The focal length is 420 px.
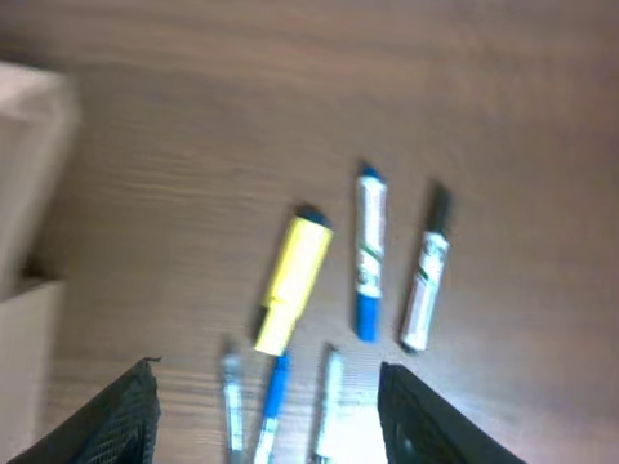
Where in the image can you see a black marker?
(427, 268)

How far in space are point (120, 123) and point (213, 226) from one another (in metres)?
0.107

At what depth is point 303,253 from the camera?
1.084ft

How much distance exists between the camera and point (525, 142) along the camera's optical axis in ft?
1.260

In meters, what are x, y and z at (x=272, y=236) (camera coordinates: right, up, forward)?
(-0.030, -0.004, 0.340)

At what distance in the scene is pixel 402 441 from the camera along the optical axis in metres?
0.082

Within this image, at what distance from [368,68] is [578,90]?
195 millimetres

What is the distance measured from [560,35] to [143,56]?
1.176 feet

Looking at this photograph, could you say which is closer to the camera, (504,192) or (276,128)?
(276,128)

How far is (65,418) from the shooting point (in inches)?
12.24

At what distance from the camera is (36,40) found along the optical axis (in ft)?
0.972

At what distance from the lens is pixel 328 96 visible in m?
0.345

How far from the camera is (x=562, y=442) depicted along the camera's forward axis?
1.330 ft

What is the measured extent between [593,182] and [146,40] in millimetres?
406

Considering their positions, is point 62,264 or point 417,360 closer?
point 62,264

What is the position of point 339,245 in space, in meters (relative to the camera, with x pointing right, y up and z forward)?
(0.024, -0.011, 0.352)

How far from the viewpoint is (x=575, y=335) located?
1.323 feet

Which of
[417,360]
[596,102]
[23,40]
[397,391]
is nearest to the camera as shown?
[397,391]
